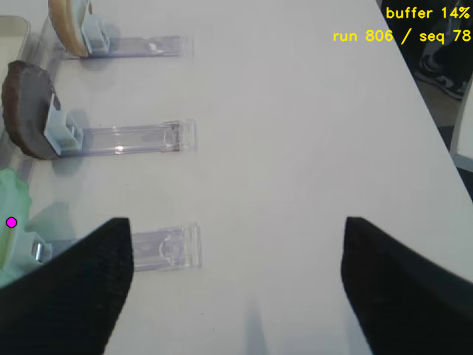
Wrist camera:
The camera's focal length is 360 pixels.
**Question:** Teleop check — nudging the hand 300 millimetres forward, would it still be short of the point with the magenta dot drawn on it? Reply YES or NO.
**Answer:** NO

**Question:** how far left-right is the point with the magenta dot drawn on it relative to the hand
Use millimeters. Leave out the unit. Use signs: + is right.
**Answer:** -176

